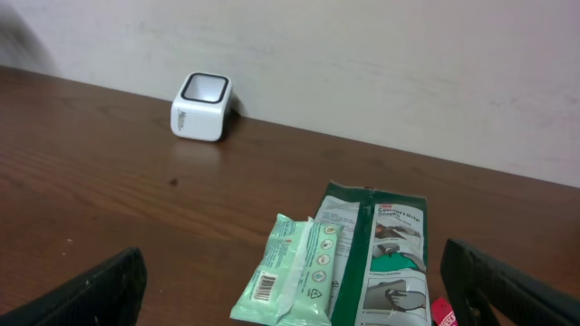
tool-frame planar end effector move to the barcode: left 19 mm, down 137 mm
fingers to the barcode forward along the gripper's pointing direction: 124 mm
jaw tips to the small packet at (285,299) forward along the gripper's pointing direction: 104 mm
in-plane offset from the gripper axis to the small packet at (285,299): left 3 mm, down 136 mm
